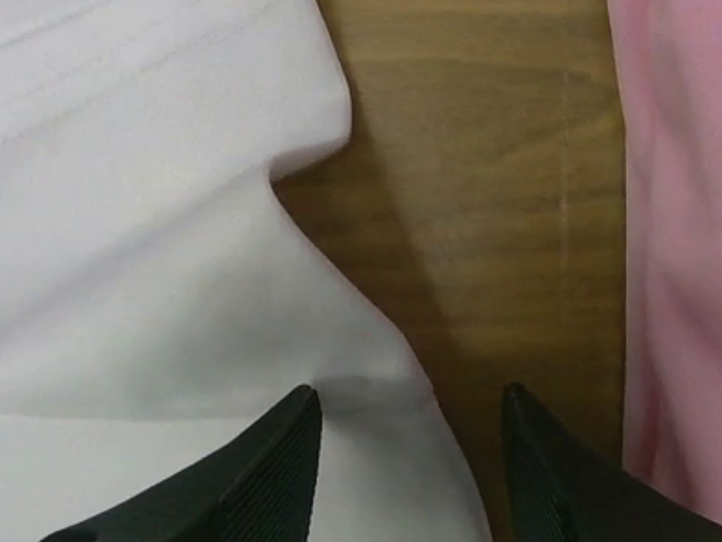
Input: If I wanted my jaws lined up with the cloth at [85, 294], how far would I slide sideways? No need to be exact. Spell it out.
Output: left seventy-one millimetres
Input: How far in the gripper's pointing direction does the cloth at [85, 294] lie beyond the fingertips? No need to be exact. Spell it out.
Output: twenty-three millimetres
